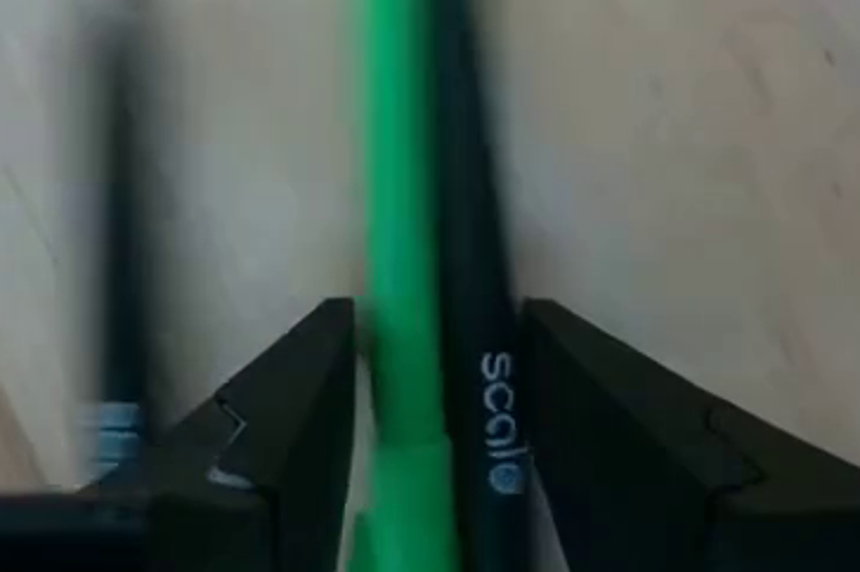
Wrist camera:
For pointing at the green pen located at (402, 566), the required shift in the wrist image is down.
